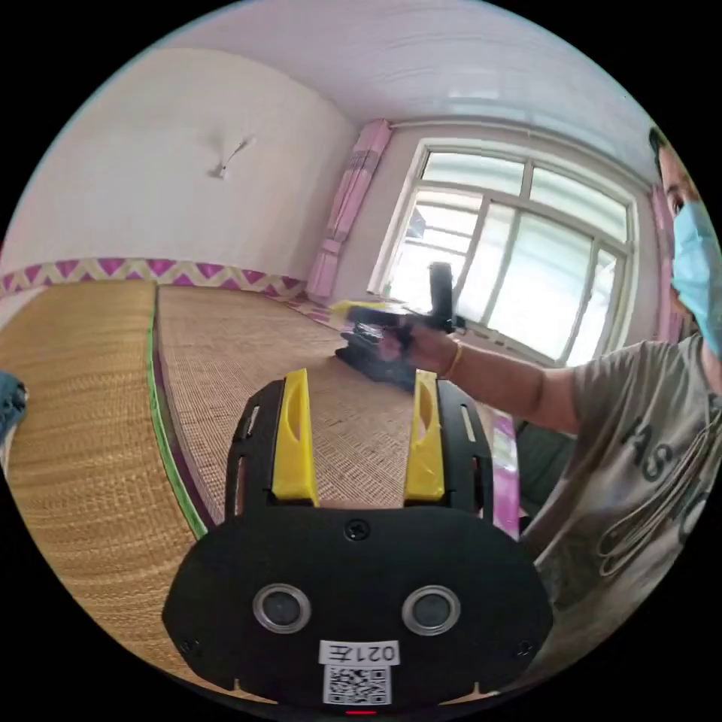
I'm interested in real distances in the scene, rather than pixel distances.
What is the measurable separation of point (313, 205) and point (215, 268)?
66.08 inches

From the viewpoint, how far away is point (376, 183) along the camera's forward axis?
2.46 m

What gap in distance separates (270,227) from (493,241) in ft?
9.47

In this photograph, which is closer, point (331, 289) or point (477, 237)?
point (477, 237)

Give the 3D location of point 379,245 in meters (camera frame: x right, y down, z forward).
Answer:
(0.225, -1.689, 2.623)

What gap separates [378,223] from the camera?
2571 millimetres

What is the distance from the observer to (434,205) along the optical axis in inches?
95.42

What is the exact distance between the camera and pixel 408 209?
250.1 centimetres

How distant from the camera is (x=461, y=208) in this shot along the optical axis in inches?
88.03

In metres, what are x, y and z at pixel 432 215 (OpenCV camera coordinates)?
(0.991, -2.195, 2.478)

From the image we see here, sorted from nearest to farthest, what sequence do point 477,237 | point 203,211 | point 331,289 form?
point 203,211
point 477,237
point 331,289

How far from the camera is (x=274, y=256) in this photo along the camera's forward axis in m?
2.55

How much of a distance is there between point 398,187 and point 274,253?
199.1cm

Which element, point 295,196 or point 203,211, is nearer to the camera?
point 203,211

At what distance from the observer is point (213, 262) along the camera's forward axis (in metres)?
1.95

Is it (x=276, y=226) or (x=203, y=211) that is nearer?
(x=203, y=211)

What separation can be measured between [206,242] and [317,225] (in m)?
1.67

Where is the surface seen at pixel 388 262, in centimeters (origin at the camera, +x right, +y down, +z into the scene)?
(35.4, -147.9, 272.0)

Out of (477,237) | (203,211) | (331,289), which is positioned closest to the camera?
(203,211)

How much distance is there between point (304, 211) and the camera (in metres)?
2.49

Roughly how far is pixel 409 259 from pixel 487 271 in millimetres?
1091

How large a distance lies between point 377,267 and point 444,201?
1.44 m

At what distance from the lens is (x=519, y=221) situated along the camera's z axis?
1836mm
